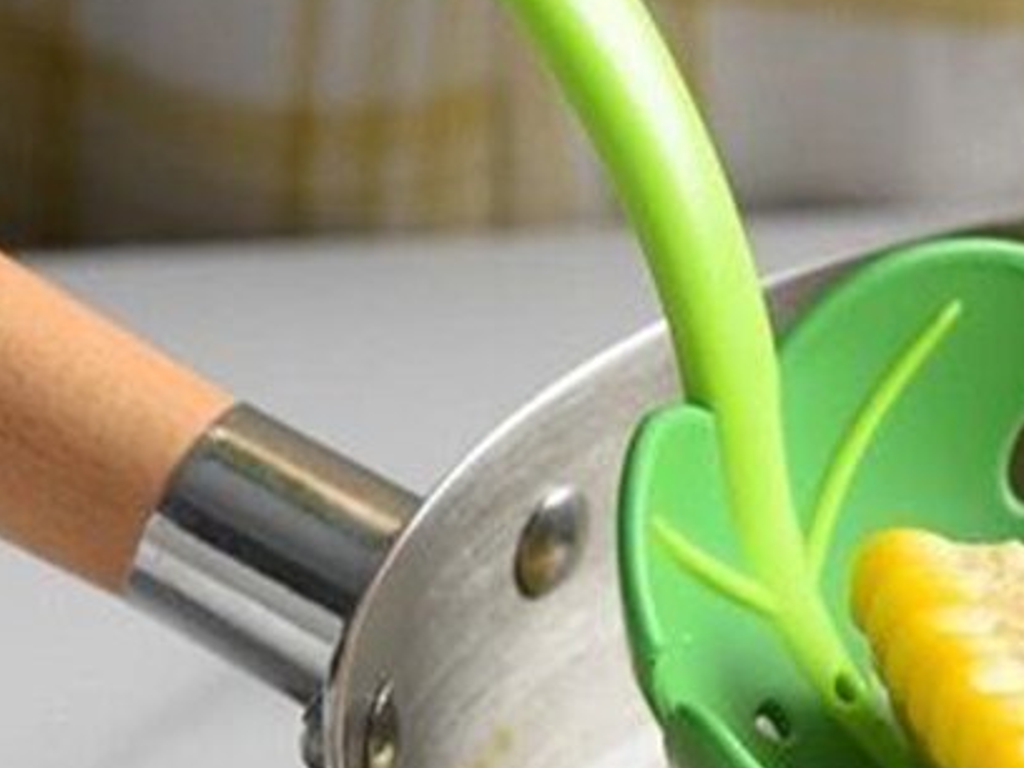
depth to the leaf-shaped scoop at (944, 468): 75 cm.
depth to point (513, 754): 75 cm.
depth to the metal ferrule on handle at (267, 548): 71 cm.
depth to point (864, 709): 72 cm.
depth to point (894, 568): 71 cm.
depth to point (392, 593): 70 cm.
